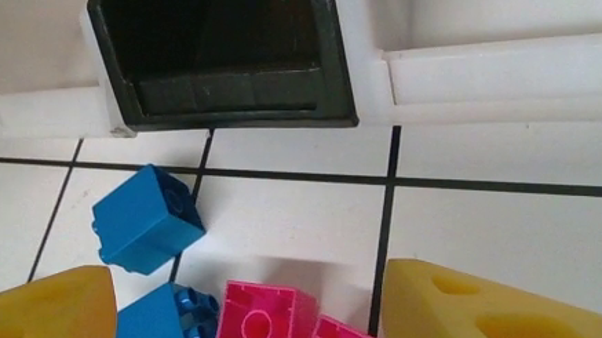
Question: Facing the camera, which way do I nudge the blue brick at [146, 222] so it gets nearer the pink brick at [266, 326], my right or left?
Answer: Left.

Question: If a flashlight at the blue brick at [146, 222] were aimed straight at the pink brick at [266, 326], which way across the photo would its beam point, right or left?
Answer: Right.

